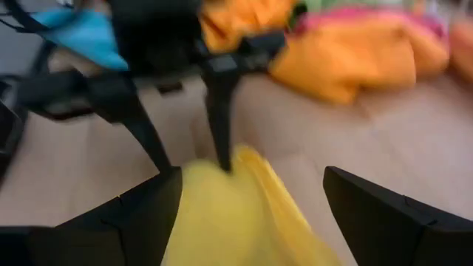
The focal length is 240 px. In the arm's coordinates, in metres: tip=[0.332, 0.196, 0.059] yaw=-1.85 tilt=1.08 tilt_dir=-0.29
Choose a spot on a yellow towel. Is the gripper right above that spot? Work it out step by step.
Yellow towel: pixel (236, 214)
Where the gripper would land: (248, 229)
Error right in the picture: about -0.008 m
Error up in the picture: about 0.009 m
Picture right, in the arm's axes = (cos(yaw), sin(yaw)) = (cos(-1.85), sin(-1.85)) = (-0.276, -0.961)
Picture up, in the arm's axes = (-sin(yaw), cos(yaw)) = (0.961, -0.276)
Move = error right * picture right + error up * picture up = -0.008 * (-0.276, -0.961) + 0.009 * (0.961, -0.276) = (0.011, 0.005) m
Goal = tip + move = (0.332, 0.196) + (0.011, 0.005) = (0.343, 0.201) m
Distance to move = sqrt(0.011^2 + 0.005^2) = 0.012 m
Lined up (within 0.02 m)? 0.012 < 0.02, so yes
